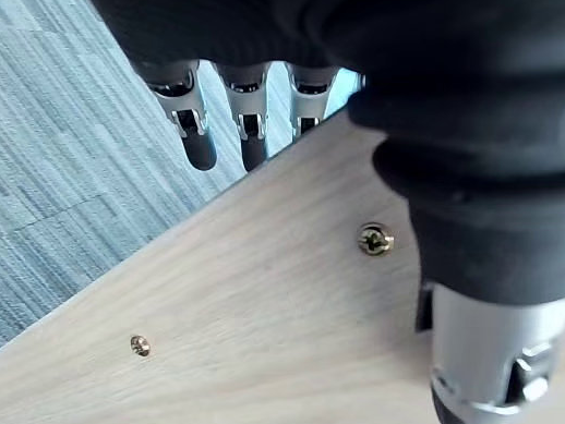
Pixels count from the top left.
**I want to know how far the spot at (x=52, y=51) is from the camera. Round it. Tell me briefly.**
Roughly 0.98 metres.

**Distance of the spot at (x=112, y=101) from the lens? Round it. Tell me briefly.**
Estimated at 1.06 metres.

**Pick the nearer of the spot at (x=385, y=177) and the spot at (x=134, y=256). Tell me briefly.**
The spot at (x=385, y=177), by the look of it.

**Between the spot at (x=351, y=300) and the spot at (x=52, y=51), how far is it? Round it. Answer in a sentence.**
It's about 1.20 metres.

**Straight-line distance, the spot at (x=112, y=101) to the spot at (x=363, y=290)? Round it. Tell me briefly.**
Best guess: 1.18 metres.

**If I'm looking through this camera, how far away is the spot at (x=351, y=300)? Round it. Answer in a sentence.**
It's roughly 0.08 metres from the lens.

